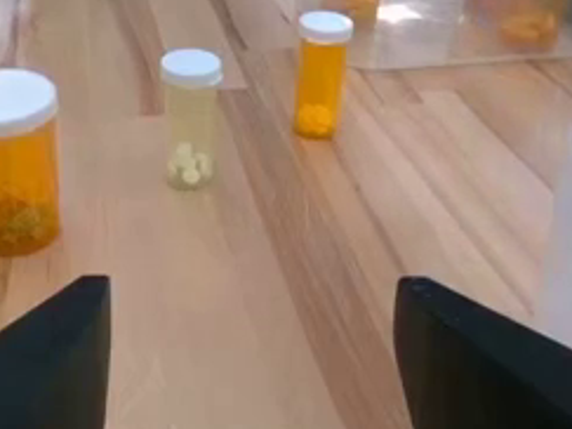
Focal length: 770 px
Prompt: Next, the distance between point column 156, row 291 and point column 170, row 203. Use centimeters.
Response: 6.0 centimeters

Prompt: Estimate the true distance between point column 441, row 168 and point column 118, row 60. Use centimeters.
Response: 21.1 centimeters

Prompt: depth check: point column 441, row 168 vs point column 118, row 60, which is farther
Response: point column 118, row 60

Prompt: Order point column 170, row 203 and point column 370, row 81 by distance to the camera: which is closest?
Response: point column 170, row 203

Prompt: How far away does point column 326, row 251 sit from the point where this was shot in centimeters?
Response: 33.9 centimeters

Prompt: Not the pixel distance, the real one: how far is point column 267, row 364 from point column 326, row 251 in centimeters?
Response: 7.2 centimeters

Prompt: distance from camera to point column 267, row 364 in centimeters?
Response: 28.3 centimeters

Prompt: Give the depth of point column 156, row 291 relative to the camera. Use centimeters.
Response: 30.7 centimeters

